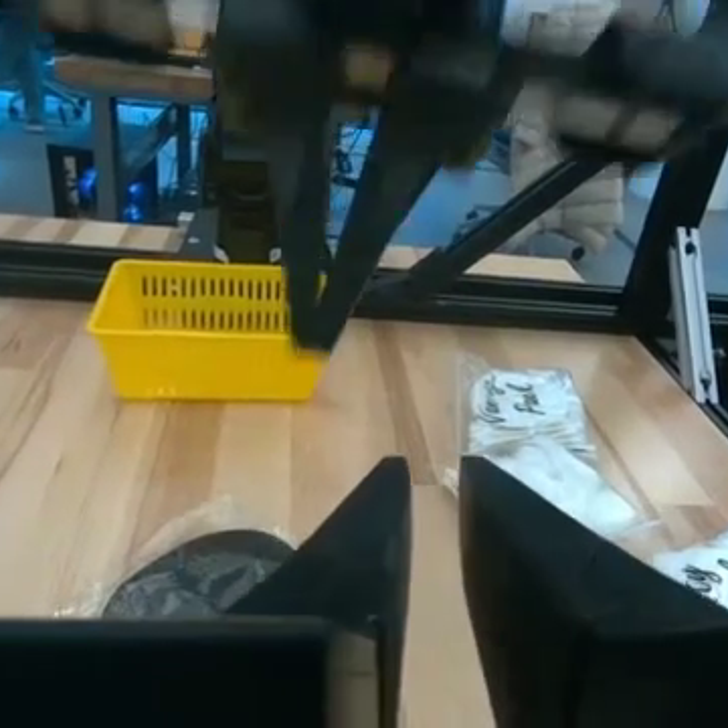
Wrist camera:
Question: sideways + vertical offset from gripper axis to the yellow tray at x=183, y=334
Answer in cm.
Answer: Move the gripper 13.3 cm left and 6.1 cm down.

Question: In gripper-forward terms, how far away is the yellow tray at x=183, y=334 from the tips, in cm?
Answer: 28.7 cm ahead.

